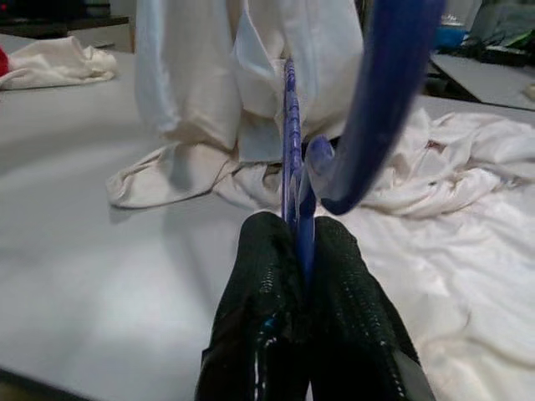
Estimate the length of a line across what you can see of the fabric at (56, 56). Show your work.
True span ≈ 8.0 cm
Opposite edges: (55, 39), (59, 85)
Apparent span = √((59 − 55)² + (85 − 39)²) = 46 px
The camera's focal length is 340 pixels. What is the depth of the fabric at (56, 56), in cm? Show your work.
Depth = focal length × true span ÷ apparent span = 340 × 8.0 ÷ 46 = 59.1 cm
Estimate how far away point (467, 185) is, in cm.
31.1
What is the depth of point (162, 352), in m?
0.182
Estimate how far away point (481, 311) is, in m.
0.206
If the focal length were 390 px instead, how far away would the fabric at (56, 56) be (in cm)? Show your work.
Depth = focal length × true span ÷ apparent span = 390 × 8.0 ÷ 46 = 67.8 cm
